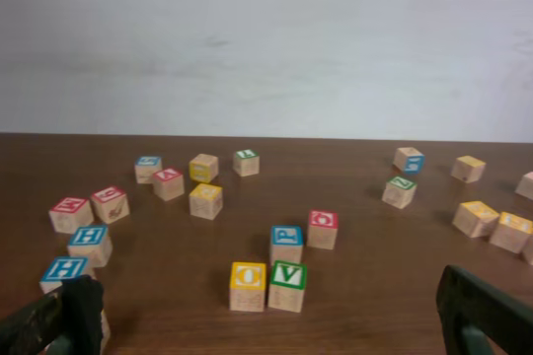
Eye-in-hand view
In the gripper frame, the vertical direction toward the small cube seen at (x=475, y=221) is down.
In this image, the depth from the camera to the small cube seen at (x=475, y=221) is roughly 38 centimetres.
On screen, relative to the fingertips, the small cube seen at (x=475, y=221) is higher.
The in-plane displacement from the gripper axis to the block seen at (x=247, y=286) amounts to 1 centimetre left and 13 centimetres down.
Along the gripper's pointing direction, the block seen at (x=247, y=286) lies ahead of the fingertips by 13 centimetres.
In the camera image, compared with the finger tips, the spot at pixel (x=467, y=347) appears lower.
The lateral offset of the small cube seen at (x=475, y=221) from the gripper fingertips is 26 centimetres right.
